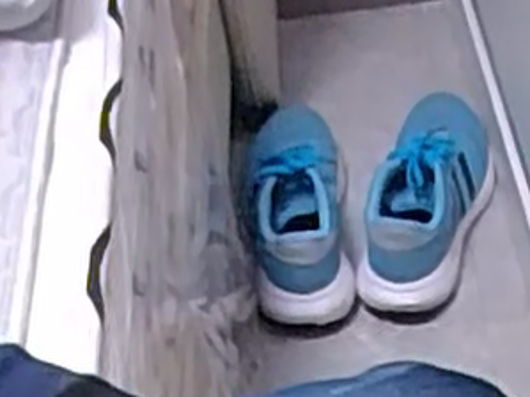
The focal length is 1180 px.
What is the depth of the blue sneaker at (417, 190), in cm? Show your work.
Edge pixels: (459, 96), (381, 314)
True size across the line of sight ≈ 24.3 cm
Apparent size = √((459 − 381)² + (314 − 96)²) = 232 px
Depth = focal length × true size ÷ apparent size = 1180 × 24.3 ÷ 232 = 123.6 cm
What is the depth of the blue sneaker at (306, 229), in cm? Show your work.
Edge pixels: (286, 105), (310, 328)
True size across the line of sight ≈ 23.2 cm
Apparent size = √((310 − 286)² + (328 − 105)²) = 224 px
Depth = focal length × true size ÷ apparent size = 1180 × 23.2 ÷ 224 = 122.2 cm
